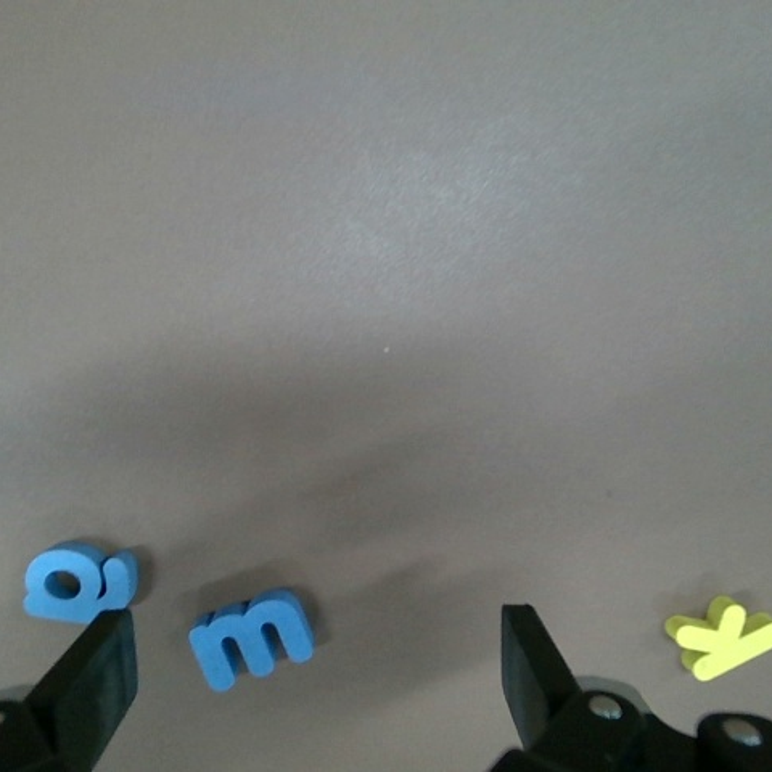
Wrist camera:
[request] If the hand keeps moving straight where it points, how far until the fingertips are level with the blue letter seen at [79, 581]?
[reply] 3.8 centimetres
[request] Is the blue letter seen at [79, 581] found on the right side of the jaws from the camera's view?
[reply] no
